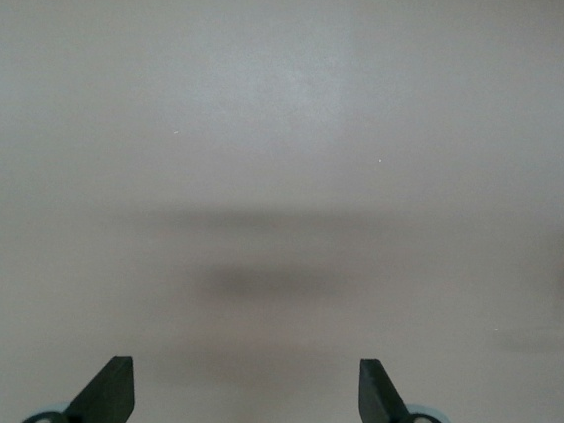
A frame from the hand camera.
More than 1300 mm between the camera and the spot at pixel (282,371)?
no
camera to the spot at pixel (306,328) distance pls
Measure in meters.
around 0.56 m
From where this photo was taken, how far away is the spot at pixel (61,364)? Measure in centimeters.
around 56 cm
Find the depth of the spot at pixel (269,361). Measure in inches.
around 22 in
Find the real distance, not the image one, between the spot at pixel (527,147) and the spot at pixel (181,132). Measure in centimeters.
around 46 cm
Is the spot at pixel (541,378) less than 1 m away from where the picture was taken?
yes
